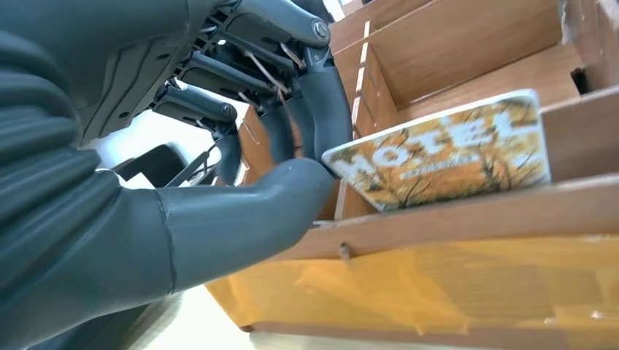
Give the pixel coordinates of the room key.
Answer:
(446, 156)

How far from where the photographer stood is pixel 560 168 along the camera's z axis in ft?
0.36
